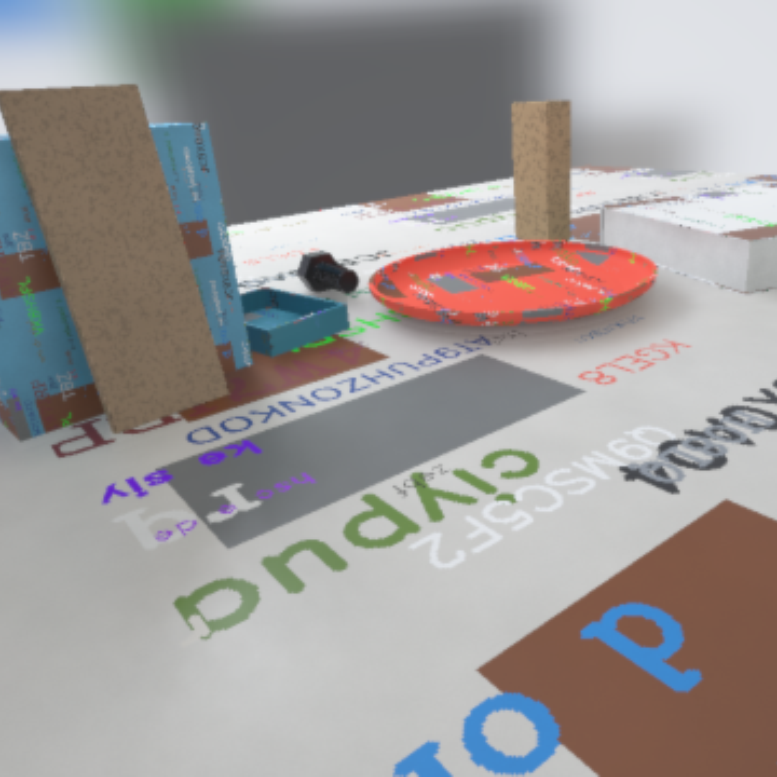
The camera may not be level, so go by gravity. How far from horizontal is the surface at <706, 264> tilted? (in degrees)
90
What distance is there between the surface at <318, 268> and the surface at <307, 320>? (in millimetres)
103
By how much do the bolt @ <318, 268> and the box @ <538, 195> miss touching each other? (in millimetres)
179
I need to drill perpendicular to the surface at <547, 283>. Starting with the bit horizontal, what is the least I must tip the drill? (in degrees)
90
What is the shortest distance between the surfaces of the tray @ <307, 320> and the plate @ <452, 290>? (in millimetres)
19
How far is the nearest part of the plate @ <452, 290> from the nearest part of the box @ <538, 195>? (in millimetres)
58
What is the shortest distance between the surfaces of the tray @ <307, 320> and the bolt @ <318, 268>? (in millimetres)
33
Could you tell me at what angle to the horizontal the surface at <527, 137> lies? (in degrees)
90
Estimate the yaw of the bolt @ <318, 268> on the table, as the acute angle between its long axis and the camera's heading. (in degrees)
30
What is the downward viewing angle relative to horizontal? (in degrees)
23
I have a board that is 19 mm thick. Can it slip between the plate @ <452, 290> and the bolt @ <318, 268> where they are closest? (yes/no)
no
